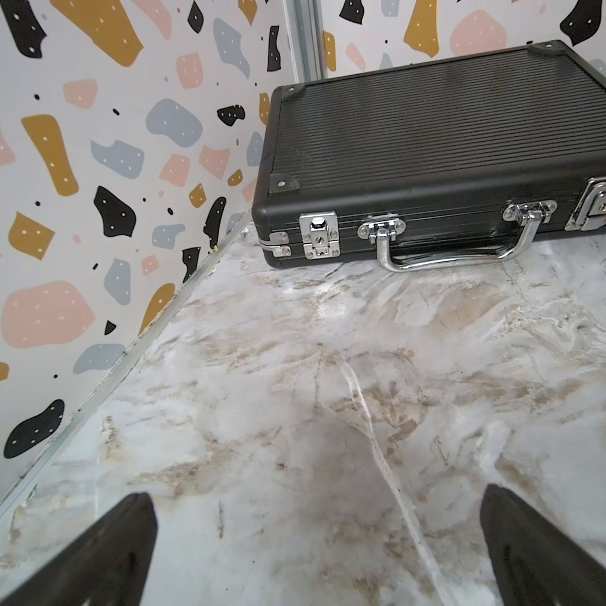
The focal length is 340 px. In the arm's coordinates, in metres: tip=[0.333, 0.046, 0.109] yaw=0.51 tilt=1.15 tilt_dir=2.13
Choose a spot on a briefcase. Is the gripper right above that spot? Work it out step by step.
Briefcase: at (443, 136)
Going straight down, the gripper lands at: (341, 553)
Gap right in the image ≈ 0.097 m
Gap up in the image ≈ 0.248 m
Image right, in the arm's axes = (cos(yaw), sin(yaw)) = (cos(0.51), sin(0.51)) = (0.873, 0.488)
Image up, in the arm's axes = (-sin(yaw), cos(yaw)) = (-0.488, 0.873)
Move = gap right × image right + gap up × image up = 0.097 × (0.873, 0.488) + 0.248 × (-0.488, 0.873) = (-0.036, 0.264) m
Target = tip + move = (0.333, 0.046) + (-0.036, 0.264) = (0.297, 0.310) m
Length of the move = √((-0.036)² + 0.264²) = 0.266 m
Lined up (within 0.02 m)? 0.266 ≥ 0.02, so no
